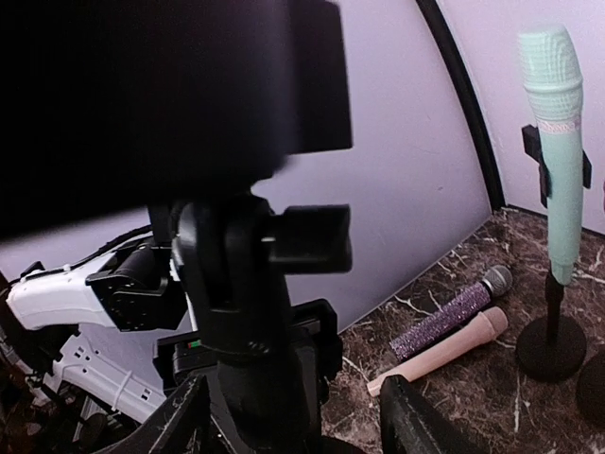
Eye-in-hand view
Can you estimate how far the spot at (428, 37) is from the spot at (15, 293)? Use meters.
around 0.815 m

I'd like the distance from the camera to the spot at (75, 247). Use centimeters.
around 48.3 cm

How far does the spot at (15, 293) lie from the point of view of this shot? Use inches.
around 10.4 in

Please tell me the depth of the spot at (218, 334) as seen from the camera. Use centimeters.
around 11.7 cm

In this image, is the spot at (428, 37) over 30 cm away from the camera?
yes

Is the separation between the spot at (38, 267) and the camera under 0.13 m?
no

